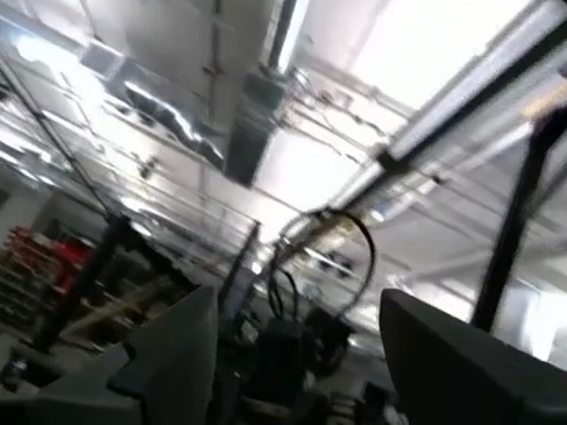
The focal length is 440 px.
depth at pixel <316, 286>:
4.626 metres
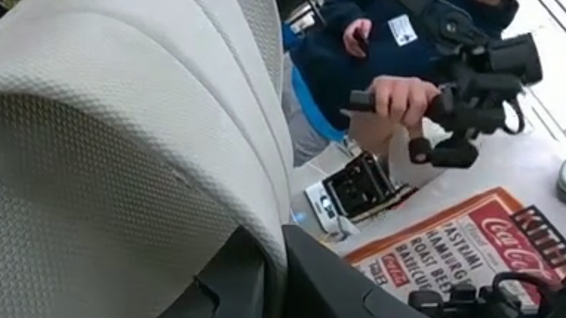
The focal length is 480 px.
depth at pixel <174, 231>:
0.142 metres
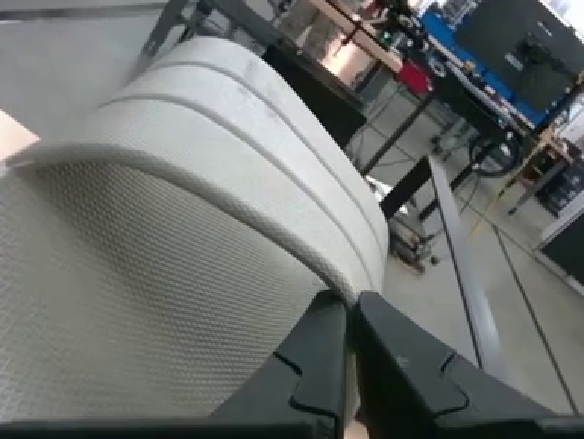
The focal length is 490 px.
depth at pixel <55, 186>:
0.118 metres
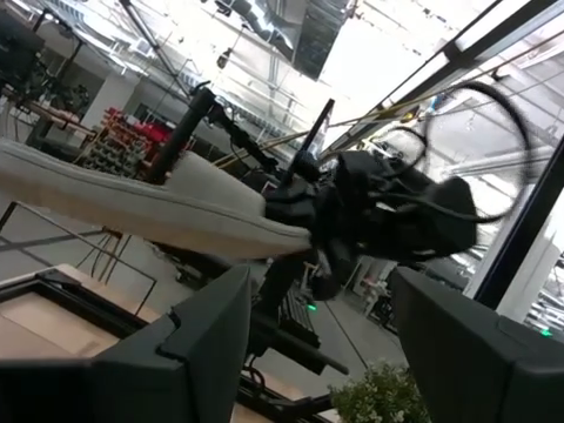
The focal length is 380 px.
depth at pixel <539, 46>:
2.723 metres
